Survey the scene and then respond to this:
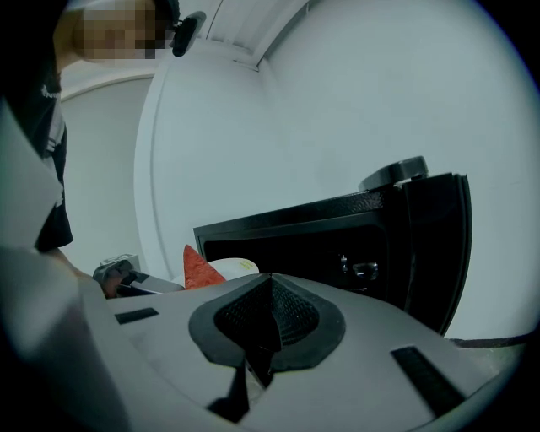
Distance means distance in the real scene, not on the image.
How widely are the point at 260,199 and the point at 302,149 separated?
1.407 feet

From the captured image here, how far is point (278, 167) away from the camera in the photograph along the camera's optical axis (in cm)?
91.5

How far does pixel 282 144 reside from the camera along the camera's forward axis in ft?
2.869

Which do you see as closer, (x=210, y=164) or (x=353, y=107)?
(x=353, y=107)

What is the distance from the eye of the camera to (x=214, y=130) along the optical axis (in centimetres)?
69.6

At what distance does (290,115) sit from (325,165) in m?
0.445

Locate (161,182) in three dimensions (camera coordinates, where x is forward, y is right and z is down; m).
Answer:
(0.530, -0.570, -0.171)

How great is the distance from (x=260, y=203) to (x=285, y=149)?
1.455 ft

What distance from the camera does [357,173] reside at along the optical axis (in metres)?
0.554

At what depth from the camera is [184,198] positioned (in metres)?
0.590

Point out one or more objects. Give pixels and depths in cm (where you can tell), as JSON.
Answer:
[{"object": "fridge", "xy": [337, 245]}, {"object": "plate", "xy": [240, 267]}, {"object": "wedge", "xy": [198, 269], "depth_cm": 12.8}]

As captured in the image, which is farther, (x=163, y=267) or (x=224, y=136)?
(x=224, y=136)

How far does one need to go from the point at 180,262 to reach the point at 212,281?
1.947 ft

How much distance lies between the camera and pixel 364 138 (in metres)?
0.469

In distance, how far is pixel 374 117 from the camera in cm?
39.7

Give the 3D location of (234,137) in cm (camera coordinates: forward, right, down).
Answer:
(76.4, -25.2, -53.1)

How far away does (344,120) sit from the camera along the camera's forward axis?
1.667 feet

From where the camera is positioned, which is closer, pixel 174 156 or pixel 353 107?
pixel 353 107
